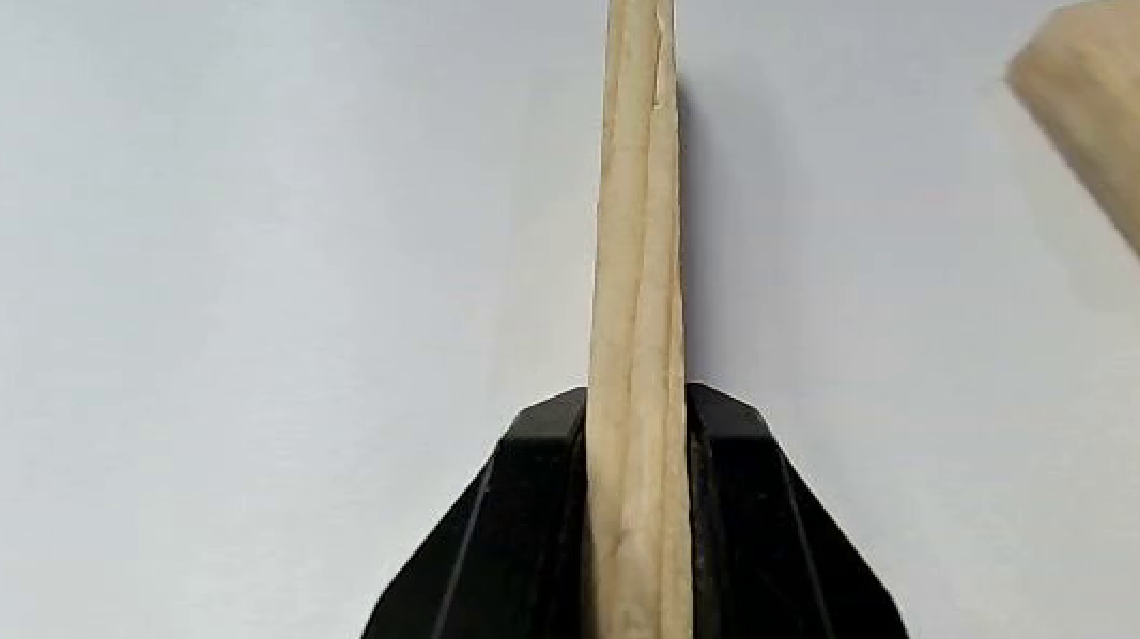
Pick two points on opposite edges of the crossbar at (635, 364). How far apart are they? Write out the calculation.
Actual size ≈ 1.2 cm
Edges: (590, 366), (682, 363)
Size in the image = √((682 − 590)² + (366 − 363)²) = 92 px
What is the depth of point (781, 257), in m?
0.122
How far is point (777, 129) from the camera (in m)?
0.141
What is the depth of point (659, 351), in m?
0.084
